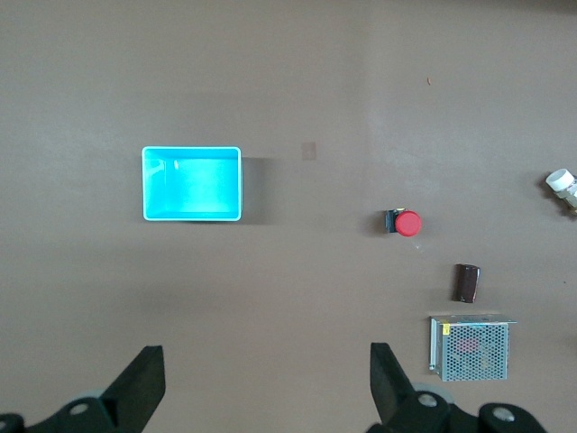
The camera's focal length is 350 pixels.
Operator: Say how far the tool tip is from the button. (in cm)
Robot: 40.0 cm.
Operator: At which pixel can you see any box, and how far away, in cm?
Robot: [190, 150], 51.9 cm
